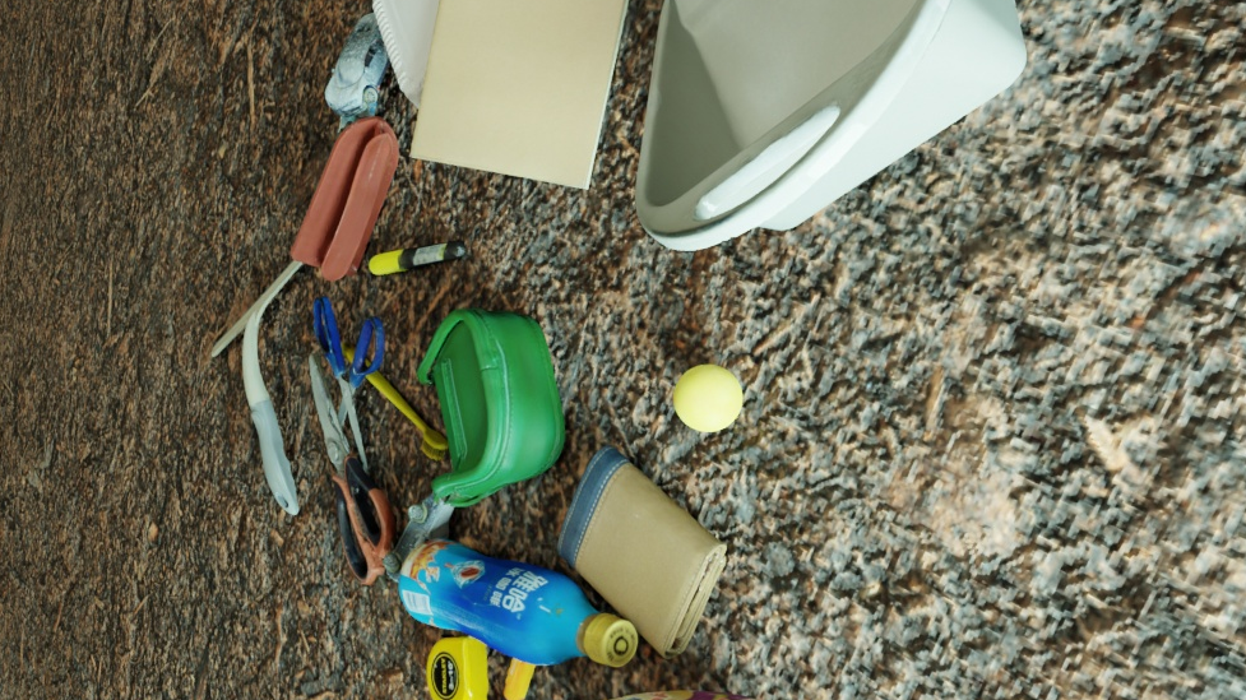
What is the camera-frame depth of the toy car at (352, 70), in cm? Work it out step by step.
Opposite edges: (371, 13), (341, 127)
Physical size across the view ≈ 10.4 cm
Size in the image = √((371 − 341)² + (127 − 13)²) = 118 px
Focal length ≈ 1170 px
Distance from the camera = focal length × physical size / size in the image = 1170 × 10.4 / 118 = 103.1 cm
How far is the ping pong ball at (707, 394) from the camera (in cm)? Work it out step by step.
Opposite edges: (672, 398), (743, 398)
Physical size across the view ≈ 4.2 cm
Size in the image = 743 − 672 = 71 px
Distance from the camera = focal length × physical size / size in the image = 1170 × 4.2 / 71 = 69.2 cm
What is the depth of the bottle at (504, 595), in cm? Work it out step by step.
Opposite edges: (402, 566), (636, 652)
Physical size across the view ≈ 17.1 cm
Size in the image = √((636 − 402)² + (652 − 566)²) = 249 px
Distance from the camera = focal length × physical size / size in the image = 1170 × 17.1 / 249 = 80.3 cm
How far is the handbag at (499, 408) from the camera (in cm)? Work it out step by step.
Opposite edges: (470, 309), (470, 505)
Physical size across the view ≈ 14.3 cm
Size in the image = 505 − 309 = 196 px
Distance from the camera = focal length × physical size / size in the image = 1170 × 14.3 / 196 = 85.4 cm
